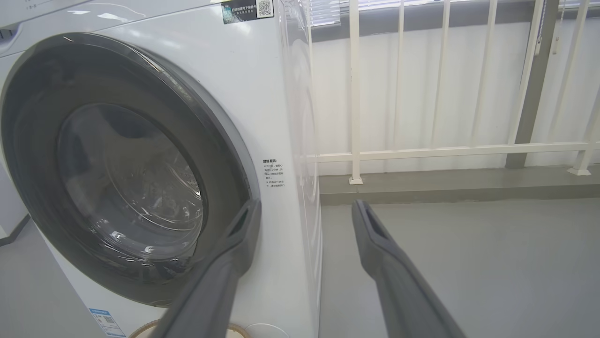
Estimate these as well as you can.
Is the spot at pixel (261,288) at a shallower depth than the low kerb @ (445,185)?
Yes

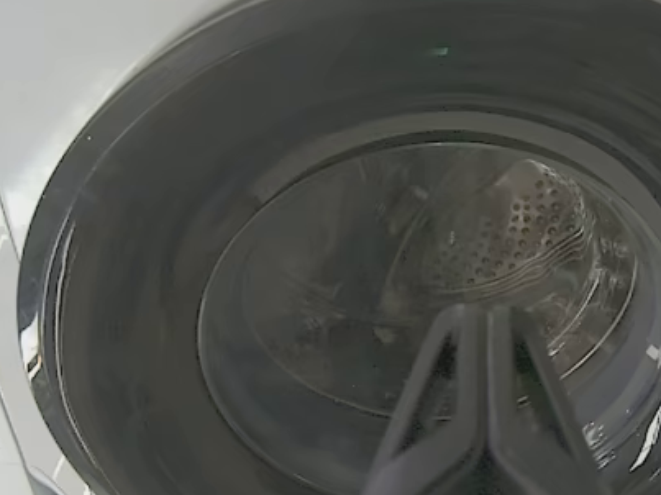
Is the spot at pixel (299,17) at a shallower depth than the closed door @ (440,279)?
Yes

